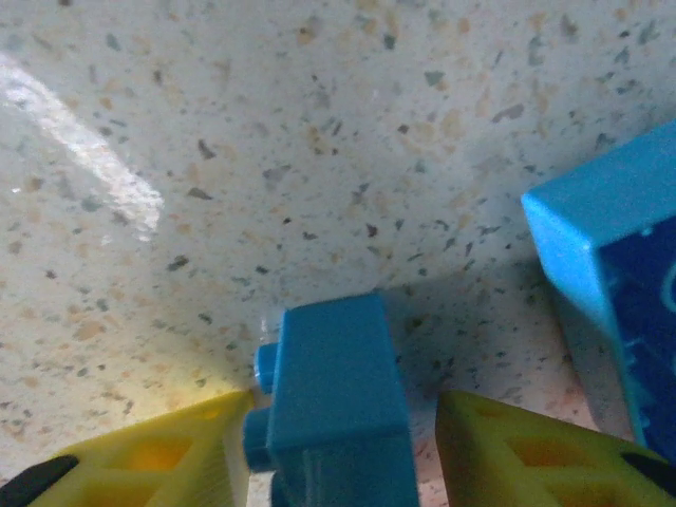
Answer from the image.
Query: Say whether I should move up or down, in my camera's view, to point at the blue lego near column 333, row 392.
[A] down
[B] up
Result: [B] up
